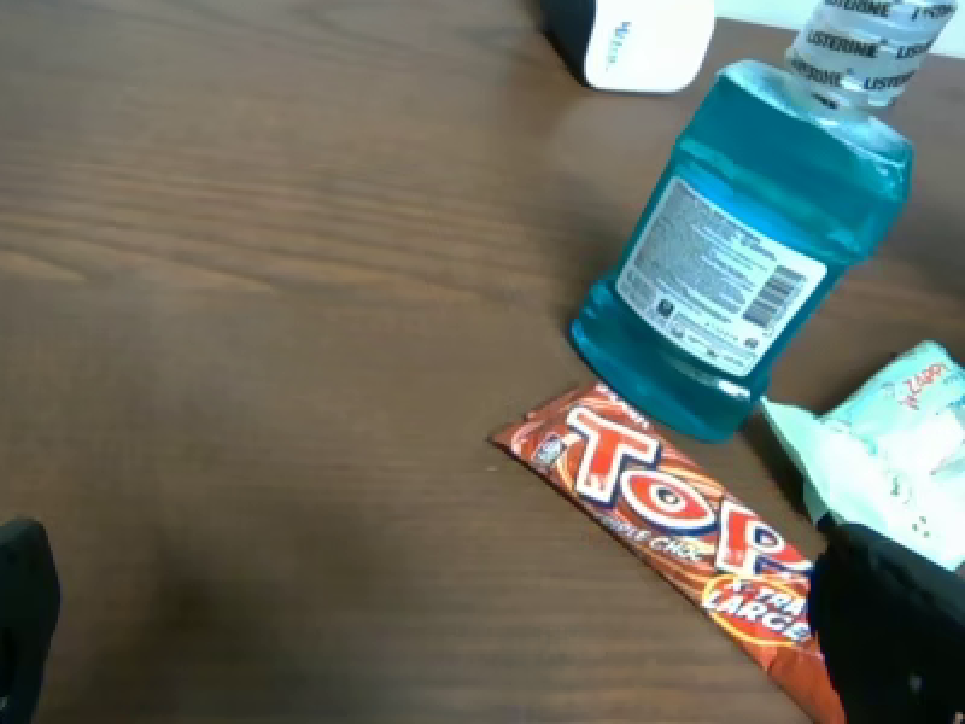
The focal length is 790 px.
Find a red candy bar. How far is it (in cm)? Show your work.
Position in the image: (582, 442)
Edge pixels: (666, 581), (735, 500)
Size in pixels = sqrt((735 - 666)**2 + (581 - 500)**2) = 106 px
True size ~ 3.6 cm
Depth = focal length * true size / size in pixels = 790 * 3.6 / 106 = 26.8 cm
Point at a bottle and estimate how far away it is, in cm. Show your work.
Position in the image: (780, 191)
Edge pixels: (694, 118), (882, 237)
Size in pixels = sqrt((882 - 694)**2 + (237 - 118)**2) = 222 px
True size ~ 6.7 cm
Depth = focal length * true size / size in pixels = 790 * 6.7 / 222 = 23.8 cm
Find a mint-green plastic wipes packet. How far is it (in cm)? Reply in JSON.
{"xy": [920, 459], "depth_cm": 29.0}
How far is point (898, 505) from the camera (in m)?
0.277
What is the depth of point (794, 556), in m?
0.250
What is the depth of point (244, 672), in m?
0.211
